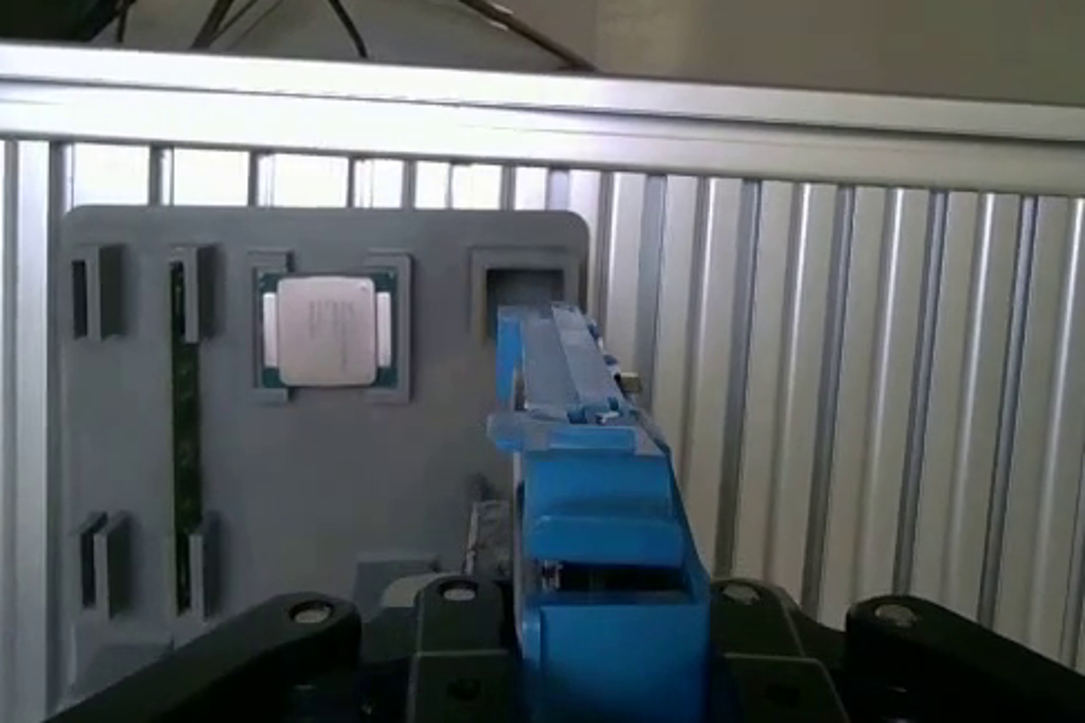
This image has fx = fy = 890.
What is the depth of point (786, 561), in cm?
37.8
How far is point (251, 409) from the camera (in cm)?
35.2
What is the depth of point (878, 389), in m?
0.381
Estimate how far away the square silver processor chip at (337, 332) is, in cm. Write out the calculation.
Actual size ≈ 4.8 cm
Endpoints: (264, 332), (389, 332)
Size in the image = 389 - 264 = 125 px
Distance = focal length × actual size / size in the image = 890 × 4.8 / 125 = 34.2 cm
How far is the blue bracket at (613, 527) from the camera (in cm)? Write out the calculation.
Actual size ≈ 2.2 cm
Endpoints: (516, 541), (684, 517)
Size in the image = √((684 - 516)² + (541 - 517)²) = 170 px
Distance = focal length × actual size / size in the image = 890 × 2.2 / 170 = 11.5 cm
